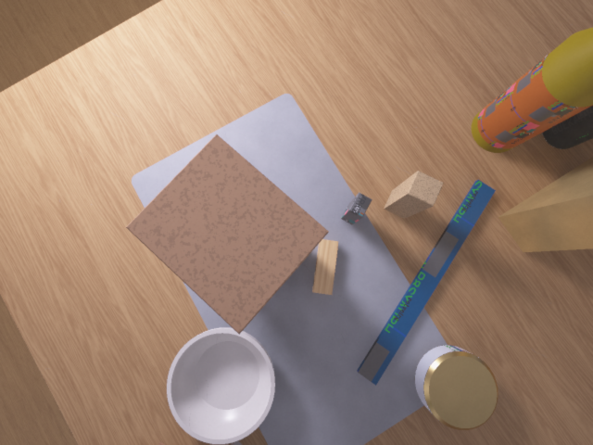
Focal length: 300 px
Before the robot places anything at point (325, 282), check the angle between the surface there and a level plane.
Roughly 0°
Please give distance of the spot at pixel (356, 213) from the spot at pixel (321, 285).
Roughly 4.1 inches
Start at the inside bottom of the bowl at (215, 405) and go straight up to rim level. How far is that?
Roughly 1.2 inches
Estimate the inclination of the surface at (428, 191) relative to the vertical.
Roughly 90°
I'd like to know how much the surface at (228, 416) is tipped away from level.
Roughly 41°
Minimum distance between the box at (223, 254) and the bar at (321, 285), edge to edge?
Roughly 0.3 inches
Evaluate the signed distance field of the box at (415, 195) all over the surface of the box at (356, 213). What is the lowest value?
Roughly 1.3 inches
